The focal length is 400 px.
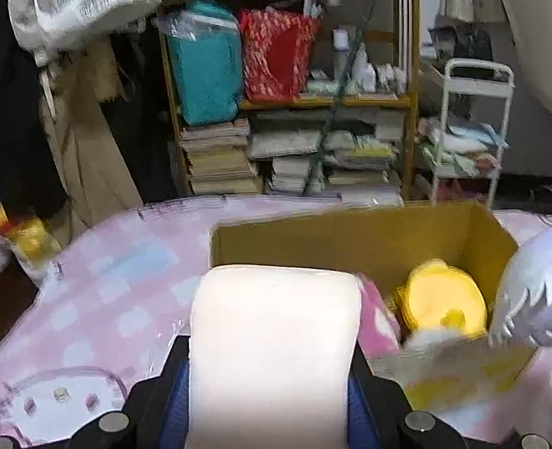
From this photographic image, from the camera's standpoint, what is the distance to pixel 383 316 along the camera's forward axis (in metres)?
0.312

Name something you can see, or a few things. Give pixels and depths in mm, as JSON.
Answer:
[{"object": "open box", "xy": [368, 237], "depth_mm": 339}, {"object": "pink plush", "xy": [378, 321], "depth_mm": 301}, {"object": "cluttered shelf", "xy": [291, 83], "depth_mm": 1032}, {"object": "yellow plush", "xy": [445, 302], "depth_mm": 316}, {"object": "pale pink roll-shaped cushion", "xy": [272, 392], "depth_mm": 95}, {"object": "white cart", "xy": [471, 128], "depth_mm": 1014}]

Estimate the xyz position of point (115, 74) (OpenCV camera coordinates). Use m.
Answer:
(-0.451, -0.432, 1.006)

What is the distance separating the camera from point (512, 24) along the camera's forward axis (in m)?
0.912

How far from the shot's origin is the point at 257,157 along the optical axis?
45.09 inches

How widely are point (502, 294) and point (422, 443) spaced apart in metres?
0.097

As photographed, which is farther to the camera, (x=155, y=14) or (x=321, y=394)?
(x=155, y=14)

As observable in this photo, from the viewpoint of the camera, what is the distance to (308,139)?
1138mm

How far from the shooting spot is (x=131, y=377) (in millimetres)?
321

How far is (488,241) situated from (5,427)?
0.482 meters

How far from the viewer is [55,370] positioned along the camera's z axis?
1.097 feet

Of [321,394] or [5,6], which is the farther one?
[5,6]

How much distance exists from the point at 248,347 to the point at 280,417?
20 millimetres

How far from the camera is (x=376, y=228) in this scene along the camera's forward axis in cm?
33.5

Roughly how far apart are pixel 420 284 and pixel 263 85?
0.832m

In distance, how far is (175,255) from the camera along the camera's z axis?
1.569 ft

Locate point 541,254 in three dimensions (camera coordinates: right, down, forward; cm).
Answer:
(10.7, 1.0, 13.3)

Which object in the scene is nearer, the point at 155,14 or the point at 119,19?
the point at 119,19
